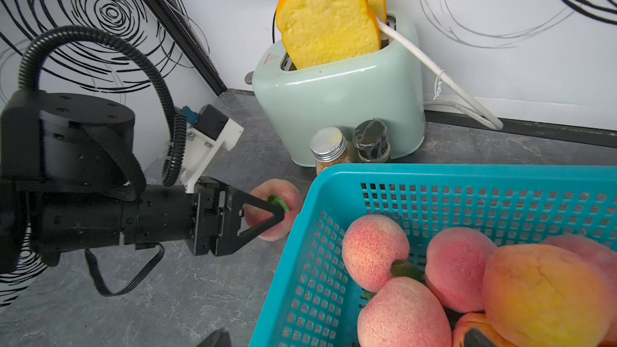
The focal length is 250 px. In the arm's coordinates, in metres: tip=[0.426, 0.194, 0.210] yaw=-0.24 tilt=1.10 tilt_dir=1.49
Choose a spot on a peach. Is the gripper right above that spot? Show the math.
Peach: pixel (295, 198)
Going straight down, the gripper lands at: (396, 339)
Gap right in the picture ≈ -0.123 m
Gap up in the picture ≈ 0.153 m
Picture right, in the arm's axes = (cos(yaw), sin(yaw)) = (cos(-0.24), sin(-0.24)) = (0.971, -0.238)
Picture up, in the arm's axes = (-sin(yaw), cos(yaw)) = (0.238, 0.971)
Move = gap right × picture right + gap up × picture up = -0.123 × (0.971, -0.238) + 0.153 × (0.238, 0.971) = (-0.083, 0.178) m
Target = tip + move = (0.426, 0.194) + (-0.083, 0.178) = (0.343, 0.372) m
Length of the move = √((-0.083)² + 0.178²) = 0.196 m
Lined up (within 0.02 m)? 0.196 ≥ 0.02, so no
